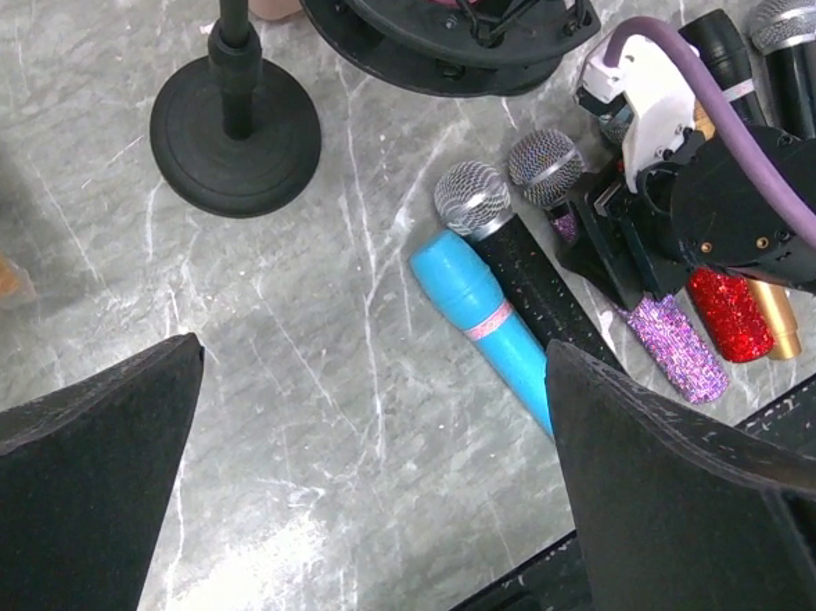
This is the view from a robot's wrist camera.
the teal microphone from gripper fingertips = 0.247 meters
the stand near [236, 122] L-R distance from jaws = left by 0.092 meters
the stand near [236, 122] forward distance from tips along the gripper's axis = 0.218 meters
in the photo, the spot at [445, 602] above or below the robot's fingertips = below
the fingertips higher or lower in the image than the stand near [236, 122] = lower
